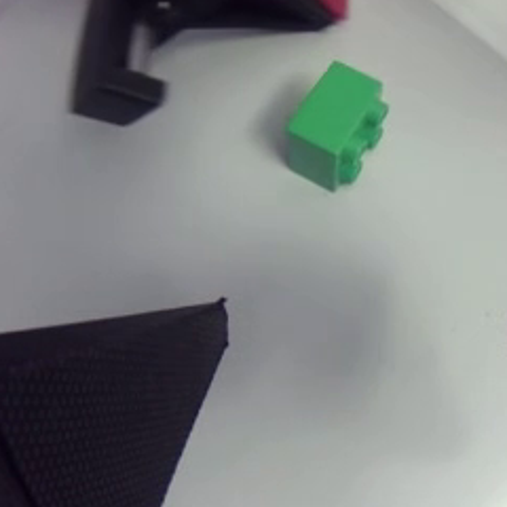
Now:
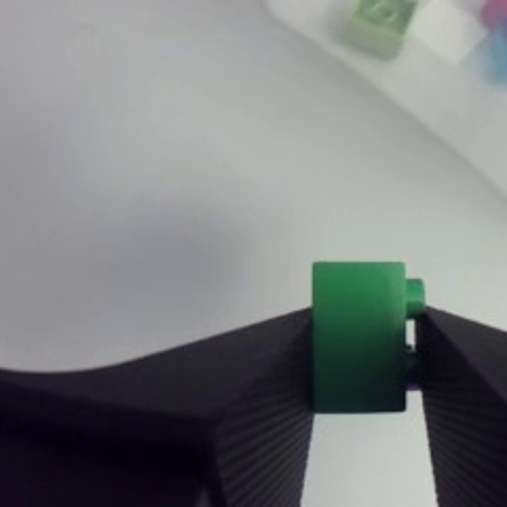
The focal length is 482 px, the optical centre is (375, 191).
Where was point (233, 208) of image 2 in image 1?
[273, 122]
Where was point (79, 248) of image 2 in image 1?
[81, 156]
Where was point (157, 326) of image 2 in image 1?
[160, 254]
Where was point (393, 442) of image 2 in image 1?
[449, 431]
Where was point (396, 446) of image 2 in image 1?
[451, 437]
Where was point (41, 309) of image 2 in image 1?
[24, 225]
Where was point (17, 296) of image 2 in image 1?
[1, 209]
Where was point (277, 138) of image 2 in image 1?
[334, 53]
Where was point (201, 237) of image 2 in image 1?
[230, 153]
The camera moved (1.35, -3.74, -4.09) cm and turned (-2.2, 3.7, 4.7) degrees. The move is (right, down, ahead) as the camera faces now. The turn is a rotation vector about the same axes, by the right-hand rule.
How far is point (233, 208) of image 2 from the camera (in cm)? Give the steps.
In image 1: (273, 122)
Lens distortion: too large to triangulate
Depth ≈ 21.8 cm
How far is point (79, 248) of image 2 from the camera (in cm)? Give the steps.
In image 1: (81, 156)
Lens distortion: too large to triangulate
Depth ≈ 20.0 cm
